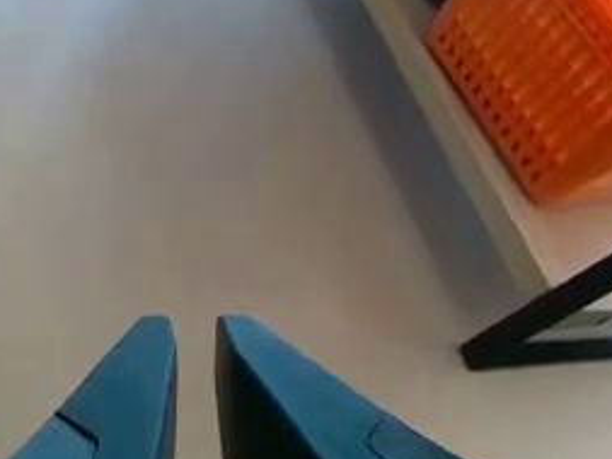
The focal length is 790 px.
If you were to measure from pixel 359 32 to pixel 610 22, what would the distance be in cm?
14.8

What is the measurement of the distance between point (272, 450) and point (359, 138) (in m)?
0.285

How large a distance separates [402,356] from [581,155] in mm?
93

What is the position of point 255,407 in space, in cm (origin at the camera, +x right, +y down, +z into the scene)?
(-0.6, 1.9, 8.6)

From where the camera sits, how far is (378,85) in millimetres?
391

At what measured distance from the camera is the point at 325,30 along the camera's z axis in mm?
393

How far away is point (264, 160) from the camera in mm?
314

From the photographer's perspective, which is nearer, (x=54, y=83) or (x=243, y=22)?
(x=54, y=83)

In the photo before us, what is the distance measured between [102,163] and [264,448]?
0.651 ft

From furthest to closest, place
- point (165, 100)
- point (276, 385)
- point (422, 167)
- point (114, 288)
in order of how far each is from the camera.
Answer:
point (422, 167), point (165, 100), point (114, 288), point (276, 385)

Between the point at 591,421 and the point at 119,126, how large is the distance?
0.216m

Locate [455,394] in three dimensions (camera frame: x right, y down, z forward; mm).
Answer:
(52, 60, 300)

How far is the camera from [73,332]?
0.223 metres

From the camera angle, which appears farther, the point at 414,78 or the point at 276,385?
the point at 414,78

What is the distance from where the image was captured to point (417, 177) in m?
0.364

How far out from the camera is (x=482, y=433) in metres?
0.296

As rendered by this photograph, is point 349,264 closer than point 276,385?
No

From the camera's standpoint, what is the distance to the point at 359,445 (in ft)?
0.237

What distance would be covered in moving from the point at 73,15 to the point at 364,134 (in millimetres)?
137

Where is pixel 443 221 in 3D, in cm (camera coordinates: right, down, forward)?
(5.7, -0.4, 35.7)

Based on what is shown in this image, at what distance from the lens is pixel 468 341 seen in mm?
314

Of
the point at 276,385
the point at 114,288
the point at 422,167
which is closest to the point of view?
the point at 276,385

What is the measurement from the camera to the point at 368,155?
0.354m
